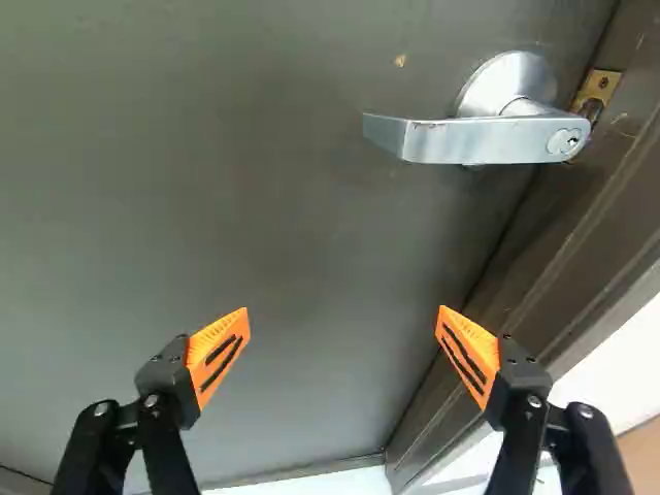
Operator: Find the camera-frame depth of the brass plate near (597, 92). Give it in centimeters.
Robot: 17.5
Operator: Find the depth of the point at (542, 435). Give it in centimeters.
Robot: 9.0
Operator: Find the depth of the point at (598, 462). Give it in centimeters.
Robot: 7.9
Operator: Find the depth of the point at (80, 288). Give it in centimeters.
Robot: 22.1
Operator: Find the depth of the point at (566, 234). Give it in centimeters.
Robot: 21.3
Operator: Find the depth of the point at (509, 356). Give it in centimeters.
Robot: 12.2
